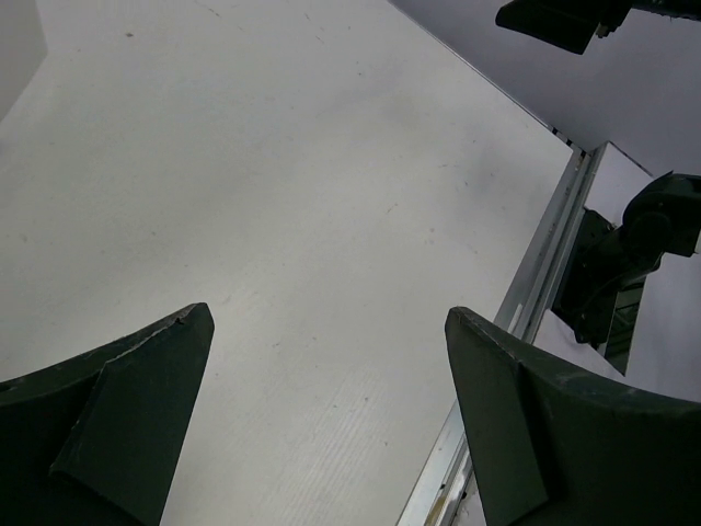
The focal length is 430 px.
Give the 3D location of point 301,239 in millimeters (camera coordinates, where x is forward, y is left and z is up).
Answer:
(404, 38, 26)

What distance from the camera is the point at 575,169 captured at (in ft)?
2.075

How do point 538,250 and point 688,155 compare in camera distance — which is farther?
point 688,155

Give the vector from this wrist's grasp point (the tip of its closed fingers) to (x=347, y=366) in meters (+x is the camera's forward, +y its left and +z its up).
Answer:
(0.213, -0.010, -0.067)

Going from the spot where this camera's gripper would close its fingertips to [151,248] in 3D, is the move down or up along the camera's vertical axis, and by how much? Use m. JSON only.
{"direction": "up", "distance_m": 0.032}

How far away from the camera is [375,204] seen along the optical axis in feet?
1.501

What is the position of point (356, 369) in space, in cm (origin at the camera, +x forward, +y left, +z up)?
(36.3, -1.2, -8.7)

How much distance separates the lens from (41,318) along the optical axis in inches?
11.65

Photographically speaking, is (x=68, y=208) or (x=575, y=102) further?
(x=575, y=102)

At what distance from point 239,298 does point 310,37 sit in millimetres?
378

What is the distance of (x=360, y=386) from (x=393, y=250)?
0.145 m

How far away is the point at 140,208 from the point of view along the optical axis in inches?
14.16

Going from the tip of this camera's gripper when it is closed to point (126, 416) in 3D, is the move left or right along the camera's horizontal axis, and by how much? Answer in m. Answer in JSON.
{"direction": "left", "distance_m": 0.042}

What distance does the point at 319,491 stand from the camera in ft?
1.017

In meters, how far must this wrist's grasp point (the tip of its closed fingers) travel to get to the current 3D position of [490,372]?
0.061

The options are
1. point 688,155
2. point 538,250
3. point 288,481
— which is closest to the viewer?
point 288,481

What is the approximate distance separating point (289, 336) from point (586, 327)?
13.55 inches

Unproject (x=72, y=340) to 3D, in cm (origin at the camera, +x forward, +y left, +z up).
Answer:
(29.7, 18.8, -5.1)

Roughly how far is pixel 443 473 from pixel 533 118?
0.551 m

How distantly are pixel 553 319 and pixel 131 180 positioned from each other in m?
0.446

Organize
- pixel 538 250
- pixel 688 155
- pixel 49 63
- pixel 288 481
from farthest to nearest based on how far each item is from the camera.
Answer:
pixel 688 155 > pixel 538 250 > pixel 49 63 > pixel 288 481

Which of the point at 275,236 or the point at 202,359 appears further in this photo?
the point at 275,236

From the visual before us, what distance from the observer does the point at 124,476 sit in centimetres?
9.3

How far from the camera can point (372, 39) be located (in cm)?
59.8

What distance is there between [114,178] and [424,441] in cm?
34.3

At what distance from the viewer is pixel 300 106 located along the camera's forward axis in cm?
48.5

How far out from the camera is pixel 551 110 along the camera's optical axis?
0.706m
